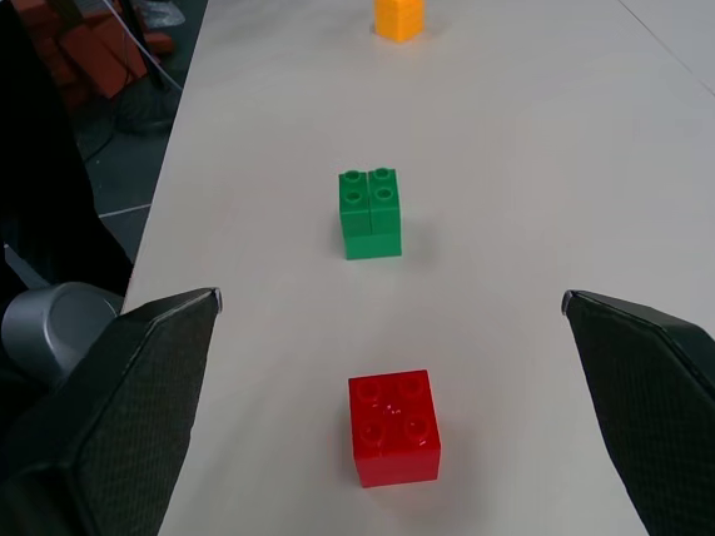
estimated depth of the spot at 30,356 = 36.3 cm
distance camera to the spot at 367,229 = 24.8 cm
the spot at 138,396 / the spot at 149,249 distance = 24.2 cm
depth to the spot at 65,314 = 38.0 cm
